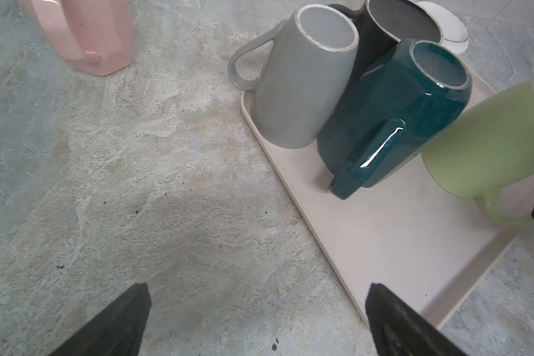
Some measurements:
Q1. In an image editor, if I drag the green mug near (529,129) horizontally until it overlaps the gripper, which direction, left or right, do I drag? Return JSON.
A1. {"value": "left"}

Q2. Suppose a robot drags the green mug near (529,129) a little to the right. Relative to the image, is that toward the centre or away from the centre? Return JSON.
A2. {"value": "away from the centre"}

